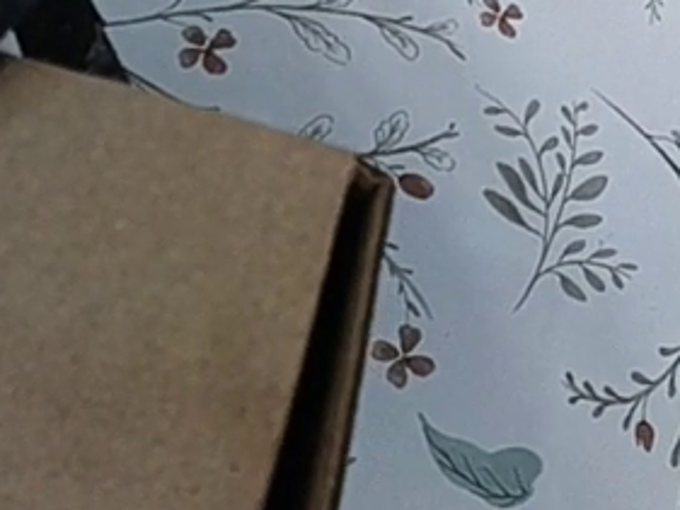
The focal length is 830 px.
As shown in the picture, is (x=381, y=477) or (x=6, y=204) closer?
(x=6, y=204)

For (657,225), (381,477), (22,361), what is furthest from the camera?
(657,225)

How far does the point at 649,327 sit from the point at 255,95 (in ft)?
0.344

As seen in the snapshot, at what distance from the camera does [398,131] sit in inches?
7.38

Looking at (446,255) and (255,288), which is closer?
(255,288)

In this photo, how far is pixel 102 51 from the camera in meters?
0.095

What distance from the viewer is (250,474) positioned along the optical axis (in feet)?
0.161

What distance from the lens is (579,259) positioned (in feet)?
0.603

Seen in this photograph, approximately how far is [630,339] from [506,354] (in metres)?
0.031

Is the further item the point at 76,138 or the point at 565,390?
the point at 565,390

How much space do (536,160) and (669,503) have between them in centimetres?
8.4

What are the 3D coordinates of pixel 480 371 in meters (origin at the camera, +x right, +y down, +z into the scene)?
(0.030, 0.024, 0.171)

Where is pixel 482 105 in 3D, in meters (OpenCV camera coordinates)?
(0.035, -0.035, 0.194)

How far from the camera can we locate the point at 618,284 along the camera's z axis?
18.4 cm

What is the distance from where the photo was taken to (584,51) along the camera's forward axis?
20.5 cm

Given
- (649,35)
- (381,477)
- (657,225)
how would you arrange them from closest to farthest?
(381,477), (657,225), (649,35)

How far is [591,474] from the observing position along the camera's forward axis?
0.549 ft

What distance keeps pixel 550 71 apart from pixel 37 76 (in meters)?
0.169

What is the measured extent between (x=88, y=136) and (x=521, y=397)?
0.447 feet

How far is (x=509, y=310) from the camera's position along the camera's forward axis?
0.177m

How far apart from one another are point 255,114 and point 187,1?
0.036 meters

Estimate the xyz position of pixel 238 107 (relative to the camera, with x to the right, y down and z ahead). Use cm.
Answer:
(-2.3, -3.3, 18.3)

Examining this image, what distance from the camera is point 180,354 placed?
0.163ft
